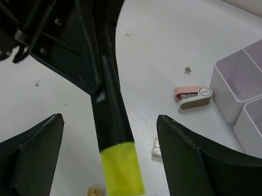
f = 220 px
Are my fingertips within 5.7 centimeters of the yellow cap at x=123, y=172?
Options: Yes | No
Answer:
Yes
